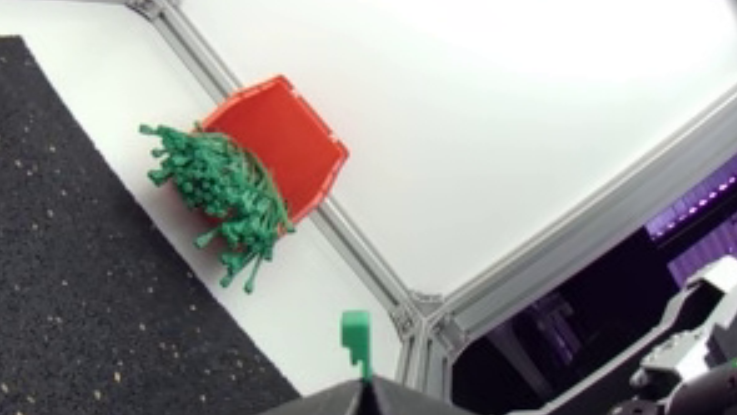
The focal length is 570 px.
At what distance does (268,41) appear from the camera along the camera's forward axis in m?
0.836

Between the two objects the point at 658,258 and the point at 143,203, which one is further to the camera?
the point at 658,258

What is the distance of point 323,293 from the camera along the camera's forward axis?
2.396ft

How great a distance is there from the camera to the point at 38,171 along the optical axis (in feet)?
1.341

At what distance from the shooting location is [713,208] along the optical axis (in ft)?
7.528

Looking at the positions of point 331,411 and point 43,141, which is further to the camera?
point 43,141

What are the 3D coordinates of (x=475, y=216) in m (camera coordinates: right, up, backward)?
(0.165, -0.013, -0.859)

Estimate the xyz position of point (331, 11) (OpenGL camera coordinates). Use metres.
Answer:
(-0.055, 0.294, -0.812)

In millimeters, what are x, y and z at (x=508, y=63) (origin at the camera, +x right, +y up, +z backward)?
(204, 211, -793)

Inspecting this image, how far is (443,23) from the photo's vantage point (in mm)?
793

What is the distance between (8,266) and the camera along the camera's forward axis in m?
0.330

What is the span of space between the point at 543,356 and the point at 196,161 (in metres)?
1.430

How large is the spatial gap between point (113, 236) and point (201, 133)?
0.149 meters

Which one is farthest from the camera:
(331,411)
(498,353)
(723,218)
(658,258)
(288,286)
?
(723,218)

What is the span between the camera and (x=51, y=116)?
1.519ft

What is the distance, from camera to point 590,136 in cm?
80.1

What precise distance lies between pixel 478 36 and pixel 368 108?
0.644 feet

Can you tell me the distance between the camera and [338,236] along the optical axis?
33.90 inches

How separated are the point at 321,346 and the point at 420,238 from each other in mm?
300

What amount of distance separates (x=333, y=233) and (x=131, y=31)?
16.89 inches

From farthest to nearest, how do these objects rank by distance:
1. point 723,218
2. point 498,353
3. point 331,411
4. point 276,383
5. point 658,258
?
point 723,218
point 658,258
point 498,353
point 276,383
point 331,411

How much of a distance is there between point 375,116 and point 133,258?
48.1 cm
